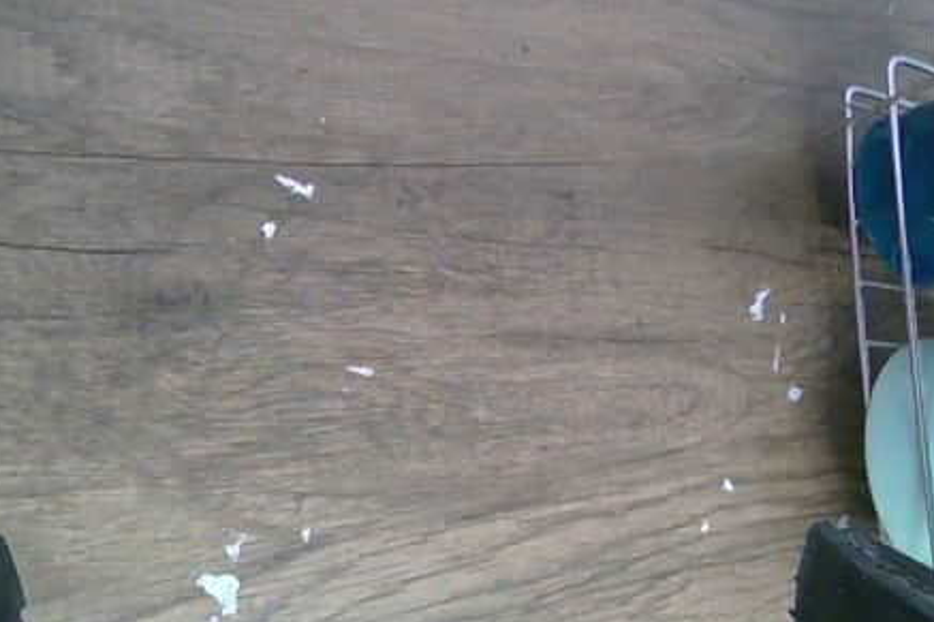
The gripper's remaining advance to be level with the dark blue mug is 288 mm.
The lateral offset of the dark blue mug from the gripper fingertips is 237 mm to the right.
